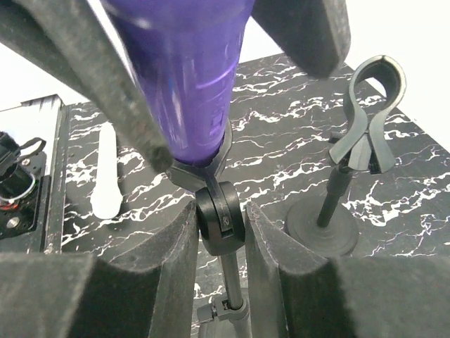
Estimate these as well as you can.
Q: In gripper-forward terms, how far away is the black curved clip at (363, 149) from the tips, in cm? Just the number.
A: 8.1
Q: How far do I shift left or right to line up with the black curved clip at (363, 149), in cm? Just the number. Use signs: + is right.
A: 11.6
